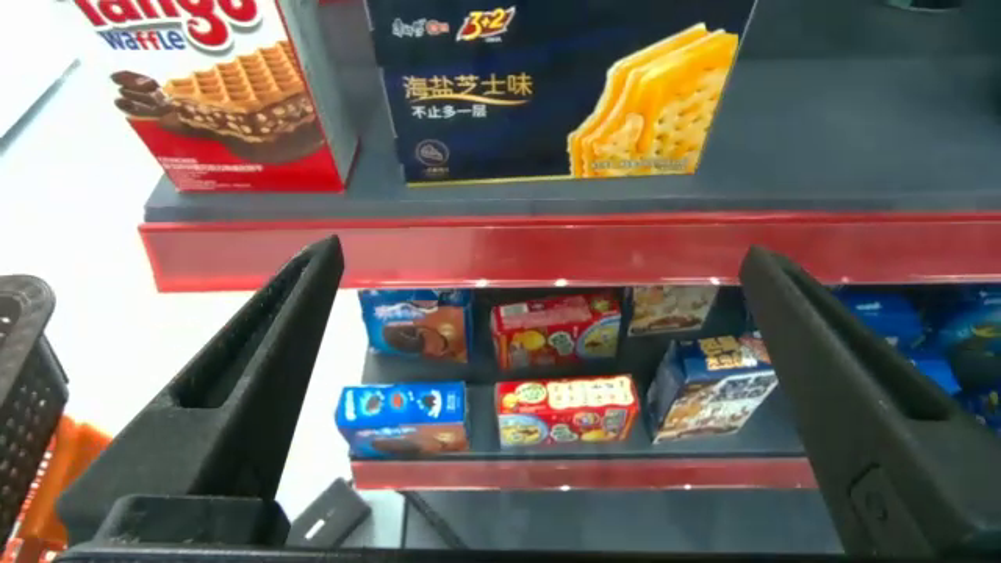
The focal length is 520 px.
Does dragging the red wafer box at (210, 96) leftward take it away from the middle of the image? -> Yes.
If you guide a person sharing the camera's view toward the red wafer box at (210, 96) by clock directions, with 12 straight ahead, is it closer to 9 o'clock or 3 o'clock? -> 9 o'clock.
